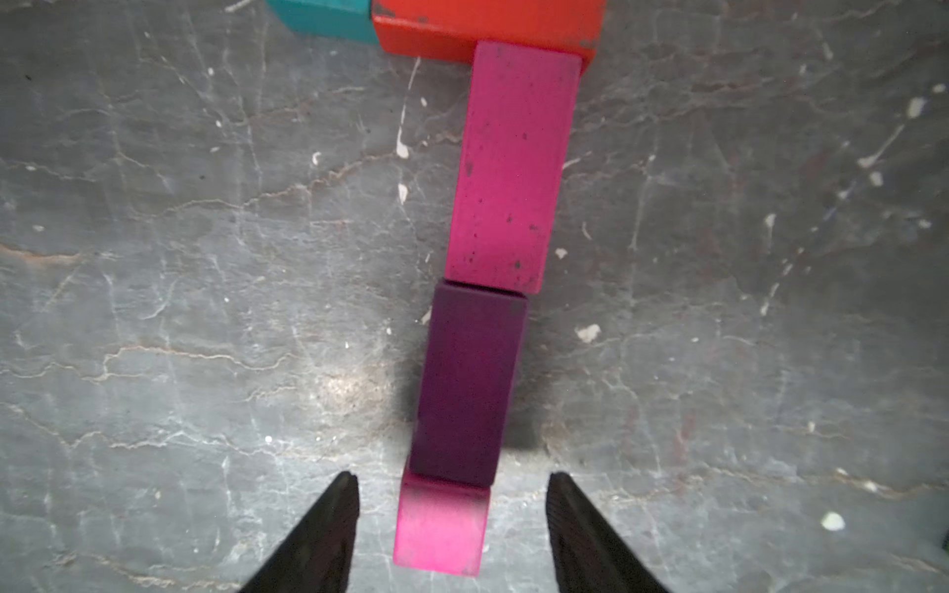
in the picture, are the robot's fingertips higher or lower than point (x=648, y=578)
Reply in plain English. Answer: In the picture, the robot's fingertips appear higher than point (x=648, y=578).
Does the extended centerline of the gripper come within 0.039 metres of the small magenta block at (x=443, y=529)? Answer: Yes.
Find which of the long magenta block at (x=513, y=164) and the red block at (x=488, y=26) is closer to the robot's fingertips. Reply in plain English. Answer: It's the long magenta block that's closer.
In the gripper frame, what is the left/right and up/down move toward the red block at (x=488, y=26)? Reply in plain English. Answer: Go 0.007 metres right and 0.108 metres up.
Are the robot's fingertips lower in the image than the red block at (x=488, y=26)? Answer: Yes.
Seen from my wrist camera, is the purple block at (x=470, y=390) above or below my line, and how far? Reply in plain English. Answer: 0.018 metres up.
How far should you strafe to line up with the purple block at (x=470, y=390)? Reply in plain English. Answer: It's 0.003 metres right.
